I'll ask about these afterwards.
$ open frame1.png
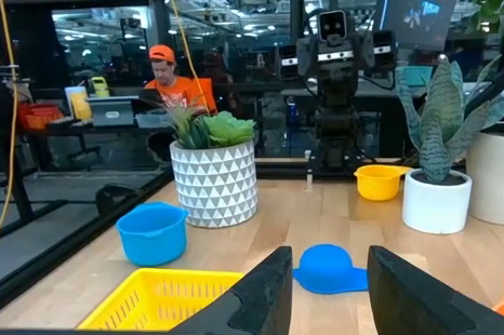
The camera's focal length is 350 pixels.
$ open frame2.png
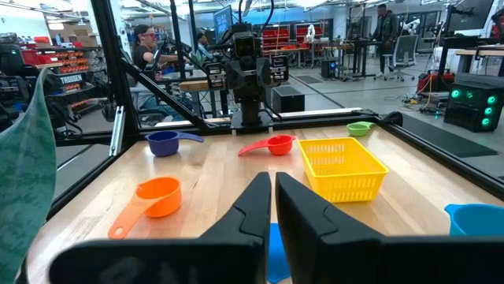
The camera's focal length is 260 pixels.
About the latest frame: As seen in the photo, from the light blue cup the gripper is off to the left.
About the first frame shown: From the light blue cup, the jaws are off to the right as seen in the photo.
